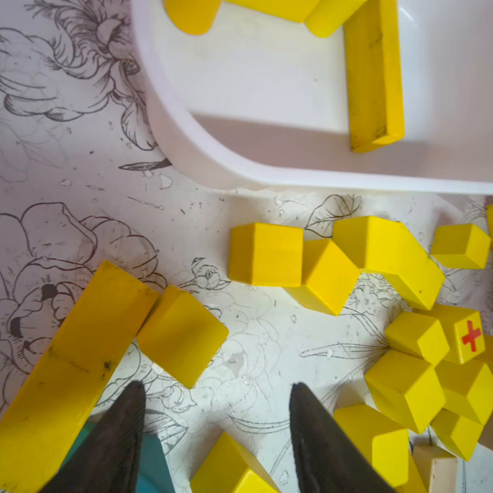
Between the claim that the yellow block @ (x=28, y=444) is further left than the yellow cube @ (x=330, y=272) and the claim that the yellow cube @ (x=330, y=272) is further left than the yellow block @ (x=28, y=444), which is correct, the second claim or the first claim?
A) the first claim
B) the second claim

A)

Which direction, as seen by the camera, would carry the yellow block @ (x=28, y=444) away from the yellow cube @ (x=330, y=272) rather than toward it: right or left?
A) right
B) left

B)

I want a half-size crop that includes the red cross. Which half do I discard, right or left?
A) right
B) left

B)

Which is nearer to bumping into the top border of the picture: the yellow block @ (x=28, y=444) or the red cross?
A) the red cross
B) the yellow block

A)

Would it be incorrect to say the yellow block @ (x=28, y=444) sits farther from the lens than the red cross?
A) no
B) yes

B)

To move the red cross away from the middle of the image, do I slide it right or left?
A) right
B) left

A)

